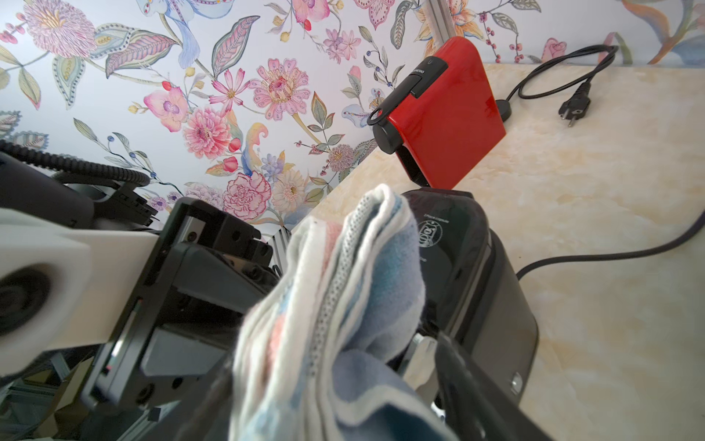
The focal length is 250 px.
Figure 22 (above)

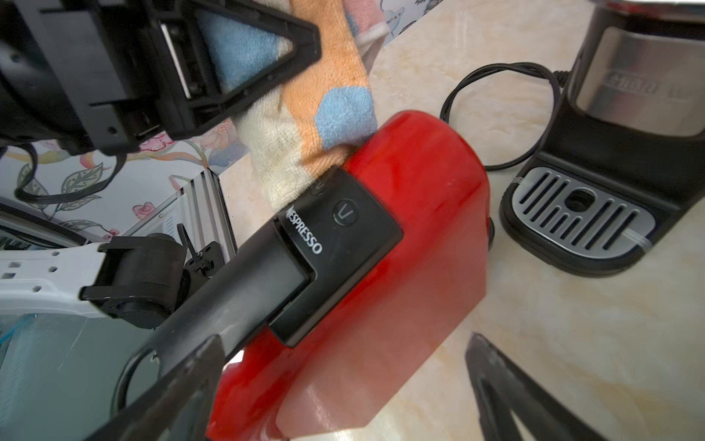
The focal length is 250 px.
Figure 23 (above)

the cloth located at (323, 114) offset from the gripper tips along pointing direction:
7.3 centimeters
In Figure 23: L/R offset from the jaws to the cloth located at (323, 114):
1.2 centimeters left
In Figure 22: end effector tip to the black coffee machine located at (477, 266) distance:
11.6 centimeters
